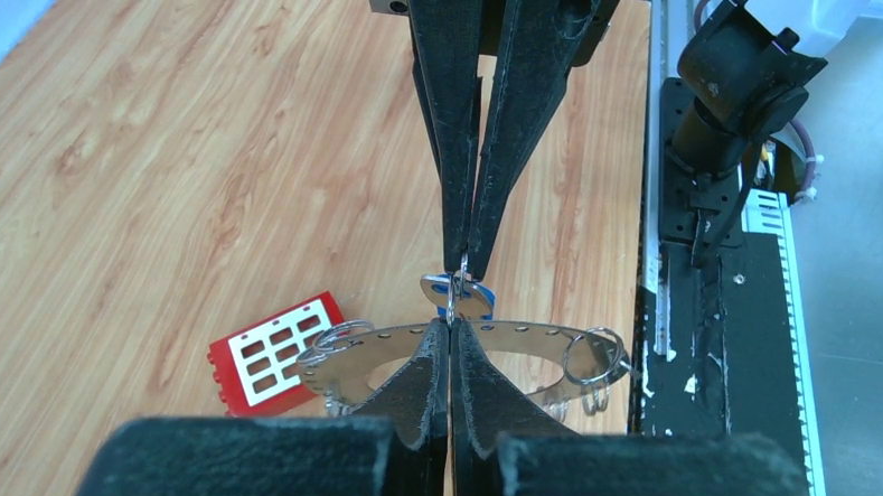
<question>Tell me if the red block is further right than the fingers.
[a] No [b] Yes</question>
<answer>a</answer>
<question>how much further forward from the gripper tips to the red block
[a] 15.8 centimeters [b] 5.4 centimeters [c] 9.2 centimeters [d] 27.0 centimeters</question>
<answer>c</answer>
